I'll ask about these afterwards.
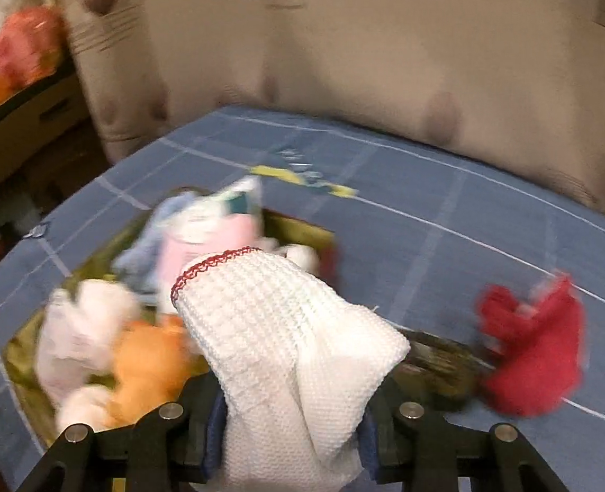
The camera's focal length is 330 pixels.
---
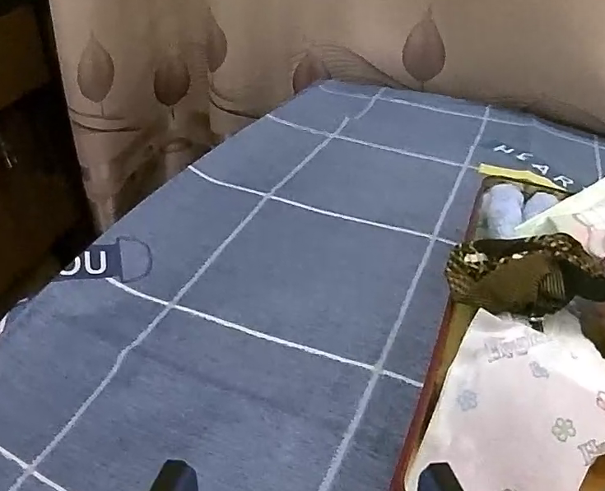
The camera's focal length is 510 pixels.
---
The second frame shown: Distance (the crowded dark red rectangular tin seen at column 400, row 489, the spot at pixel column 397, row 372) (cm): 10
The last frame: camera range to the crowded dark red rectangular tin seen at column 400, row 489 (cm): 13
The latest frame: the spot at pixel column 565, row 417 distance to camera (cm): 14
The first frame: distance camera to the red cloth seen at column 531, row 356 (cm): 15
